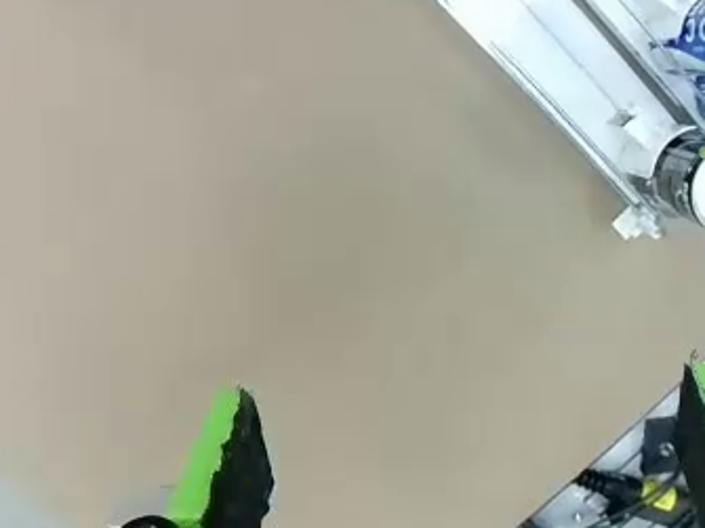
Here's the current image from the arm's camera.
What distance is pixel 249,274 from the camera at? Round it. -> That's 0.53 m.
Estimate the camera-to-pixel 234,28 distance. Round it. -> Roughly 0.49 m.
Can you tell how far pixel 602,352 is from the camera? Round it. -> Around 0.55 m.
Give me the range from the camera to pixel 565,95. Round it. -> Somewhere near 0.50 m.
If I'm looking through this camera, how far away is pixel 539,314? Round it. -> About 0.54 m.
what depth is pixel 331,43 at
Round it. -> 0.49 m, roughly.
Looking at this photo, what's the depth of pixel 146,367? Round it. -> Its depth is about 0.55 m.
